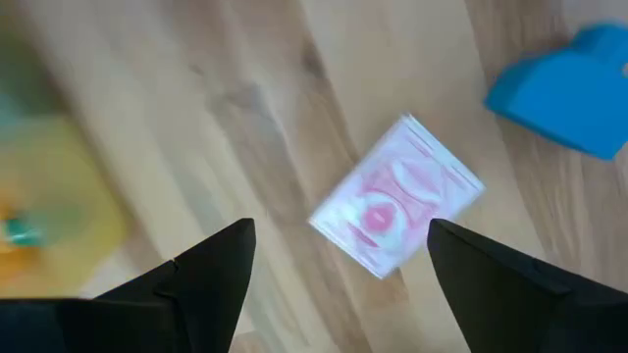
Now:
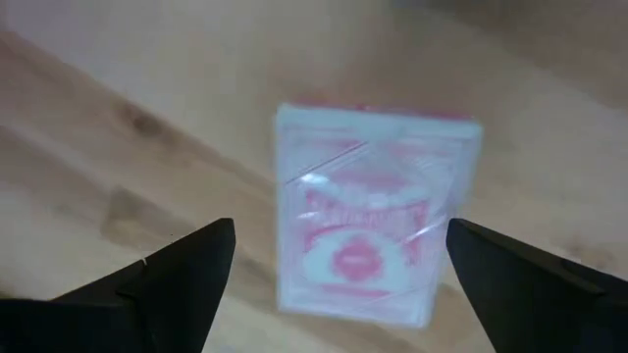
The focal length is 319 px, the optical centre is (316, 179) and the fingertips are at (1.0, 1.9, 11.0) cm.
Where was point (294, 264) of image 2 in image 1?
[343, 199]
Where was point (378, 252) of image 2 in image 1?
[393, 219]
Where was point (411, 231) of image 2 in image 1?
[417, 217]
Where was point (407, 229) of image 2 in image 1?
[416, 215]
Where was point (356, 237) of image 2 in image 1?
[388, 205]
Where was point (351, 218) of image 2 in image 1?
[396, 192]
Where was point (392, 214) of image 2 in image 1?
[416, 202]
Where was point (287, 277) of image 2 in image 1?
[332, 205]
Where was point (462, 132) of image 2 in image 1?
[477, 184]
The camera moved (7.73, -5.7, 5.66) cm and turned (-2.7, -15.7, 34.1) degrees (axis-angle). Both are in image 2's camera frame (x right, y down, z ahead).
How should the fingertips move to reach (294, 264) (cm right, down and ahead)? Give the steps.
Match in image 1: (343, 199)
Lens distortion: small
Corrected for the turn = (343, 199) rotated by (2.7, 15.7, -34.1) degrees = (433, 139)
Disparity in x = 433 - 294 = 139 px
Pixels from centre = 433 - 316 = 117 px
Depth = (focal length * move right - pixels from centre * move ahead) / disparity = (319 * 7.73 - 117 * 5.66) / 139 = (2465.87 - 662.22) / 139 = 1803.65 / 139 = 13.0 cm
Right of the camera = (x - centre x) * depth / focal length = (294 - 316) * 13.0 / 319 = -0.9 cm
Down from the camera = (y - centre y) * depth / focal length = (264 - 179) * 13.0 / 319 = 3.5 cm
From the fingertips = (right, down, depth) - fingertips = (-0.9, 3.5, 13.0) - (1.0, 1.9, 11.0) = (-1.9, 1.6, 2.0) cm
If I closed now, would that point be between the fingertips? no
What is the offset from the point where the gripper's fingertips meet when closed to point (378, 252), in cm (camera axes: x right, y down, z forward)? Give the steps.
Match in image 1: (393, 219)
Lens distortion: small
Corrected for the turn = (393, 219) rotated by (2.7, 15.7, -34.1) degrees = (495, 125)
Disparity in y = 125 - 252 = -127 px
Pixels from centre = 125 - 179 = -54 px
Depth = (focal length * move down - pixels from centre * move ahead) / disparity = (319 * (-5.7) - (-54) * 5.66) / (-127) = (-1818.3 - (-305.64)) / (-127) = -1512.66 / (-127) = 11.9 cm
Right of the camera = (x - centre x) * depth / focal length = (378 - 316) * 11.9 / 319 = 2.3 cm
Down from the camera = (y - centre y) * depth / focal length = (252 - 179) * 11.9 / 319 = 2.7 cm
From the fingertips = (right, down, depth) - fingertips = (2.3, 2.7, 11.9) - (1.0, 1.9, 11.0) = (1.3, 0.8, 0.9) cm
If I closed now, would that point be between the fingertips? maybe
